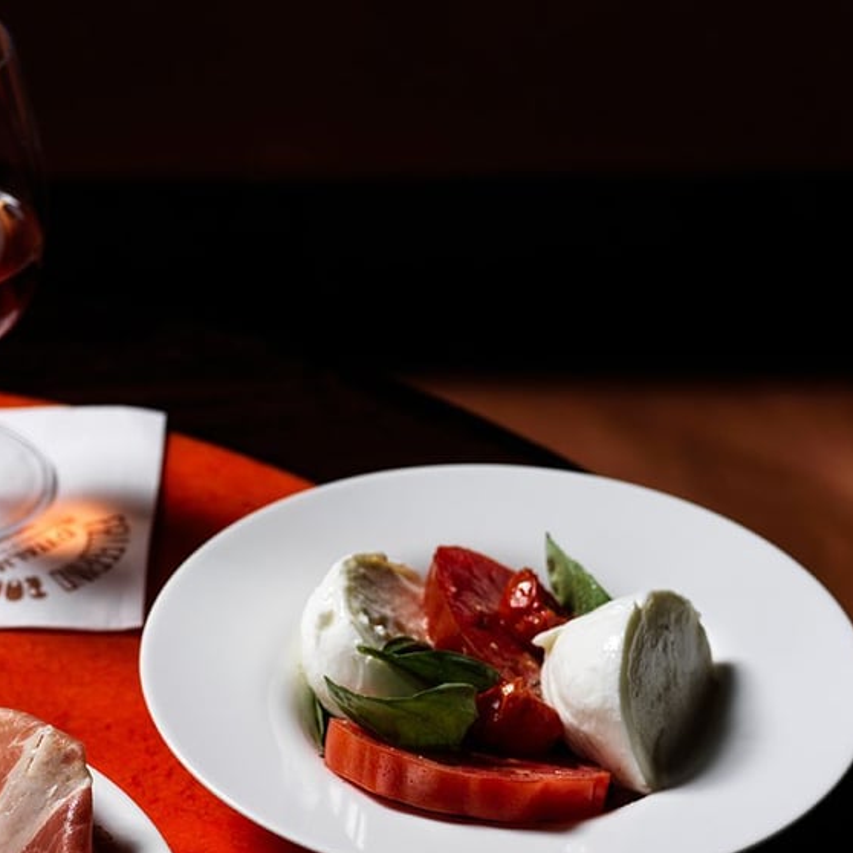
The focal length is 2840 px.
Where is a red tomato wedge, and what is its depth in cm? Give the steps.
Location: (465, 780)
Opposite edges: (321, 757), (604, 801)
Apparent span = √((604 − 321)² + (801 − 757)²) = 286 px
Real span ≈ 8.1 cm
Depth = focal length × real span ÷ apparent span = 2840 × 8.1 ÷ 286 = 80.4 cm
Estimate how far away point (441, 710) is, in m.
0.814
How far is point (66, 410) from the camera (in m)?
1.103
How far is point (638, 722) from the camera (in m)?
0.817
